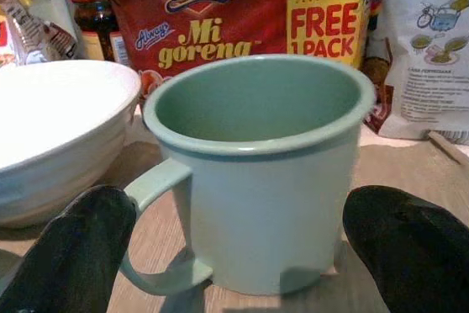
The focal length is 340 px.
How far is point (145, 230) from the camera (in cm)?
18.5
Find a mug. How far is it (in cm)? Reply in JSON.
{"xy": [256, 132], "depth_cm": 17.7}
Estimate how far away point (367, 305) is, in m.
0.136
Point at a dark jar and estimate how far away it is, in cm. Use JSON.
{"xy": [96, 20], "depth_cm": 30.2}
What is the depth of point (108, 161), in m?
0.181
